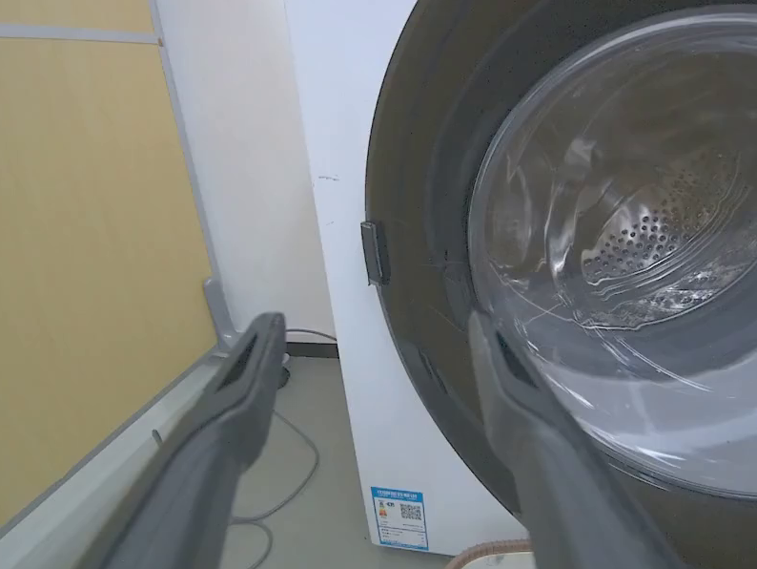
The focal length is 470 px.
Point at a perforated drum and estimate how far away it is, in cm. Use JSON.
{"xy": [667, 214], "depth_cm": 42.1}
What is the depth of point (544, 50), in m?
0.343
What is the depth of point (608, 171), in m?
0.416
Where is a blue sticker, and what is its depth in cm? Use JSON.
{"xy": [400, 518], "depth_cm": 61.7}
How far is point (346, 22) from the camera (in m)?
0.385
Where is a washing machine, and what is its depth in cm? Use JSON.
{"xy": [342, 158], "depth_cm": 43.1}
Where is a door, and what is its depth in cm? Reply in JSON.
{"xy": [735, 252], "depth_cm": 41.5}
